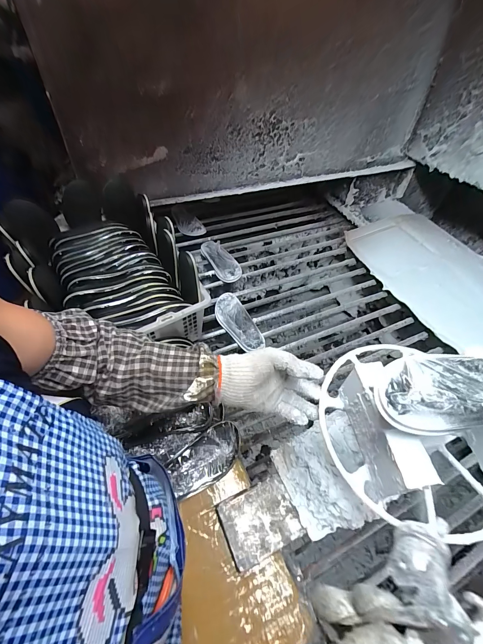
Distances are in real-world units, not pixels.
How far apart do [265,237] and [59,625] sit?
3.950ft

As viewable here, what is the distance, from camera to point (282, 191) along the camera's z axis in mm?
1389

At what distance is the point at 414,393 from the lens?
332mm

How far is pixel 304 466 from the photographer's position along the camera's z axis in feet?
1.866

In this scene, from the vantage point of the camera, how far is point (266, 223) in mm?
1292

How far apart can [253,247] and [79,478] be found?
42.78 inches

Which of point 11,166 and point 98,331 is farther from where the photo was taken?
point 11,166

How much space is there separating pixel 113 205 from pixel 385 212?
3.858 feet

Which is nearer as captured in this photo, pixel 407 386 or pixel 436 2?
pixel 407 386

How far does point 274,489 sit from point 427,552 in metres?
0.418

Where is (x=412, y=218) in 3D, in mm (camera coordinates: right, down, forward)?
(763, -460, 1289)

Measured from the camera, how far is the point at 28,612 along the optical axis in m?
0.192

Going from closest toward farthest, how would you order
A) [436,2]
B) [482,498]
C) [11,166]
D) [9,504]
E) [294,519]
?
[9,504] < [482,498] < [294,519] < [436,2] < [11,166]

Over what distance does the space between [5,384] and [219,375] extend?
0.778 ft

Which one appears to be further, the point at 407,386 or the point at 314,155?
the point at 314,155

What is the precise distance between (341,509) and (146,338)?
454mm

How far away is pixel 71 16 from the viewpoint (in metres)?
0.534

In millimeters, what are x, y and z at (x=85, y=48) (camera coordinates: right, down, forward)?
(-323, -566, 597)

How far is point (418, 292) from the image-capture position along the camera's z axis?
3.301ft

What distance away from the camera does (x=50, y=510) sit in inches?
8.65

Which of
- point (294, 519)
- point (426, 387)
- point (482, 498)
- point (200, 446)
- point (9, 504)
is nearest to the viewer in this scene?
point (9, 504)

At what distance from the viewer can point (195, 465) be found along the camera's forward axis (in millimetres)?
582

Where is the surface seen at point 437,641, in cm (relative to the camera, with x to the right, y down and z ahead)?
(10.0, 16.3, 14.7)
